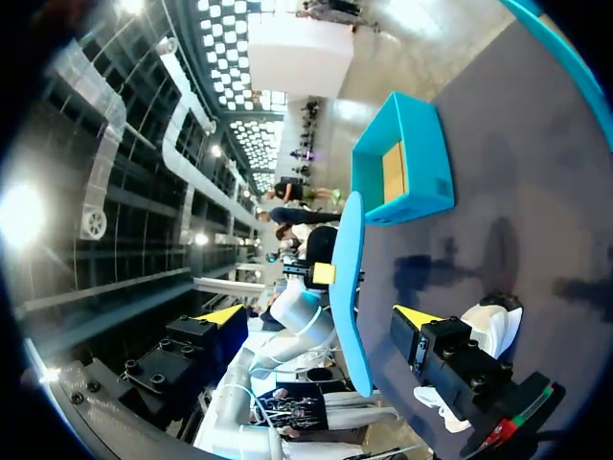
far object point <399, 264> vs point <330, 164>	Point <330, 164>
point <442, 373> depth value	0.05 meters
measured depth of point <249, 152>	7.06 meters
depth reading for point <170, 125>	3.66 meters
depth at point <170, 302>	4.43 meters
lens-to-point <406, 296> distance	0.56 meters
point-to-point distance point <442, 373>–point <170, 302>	6.44 meters
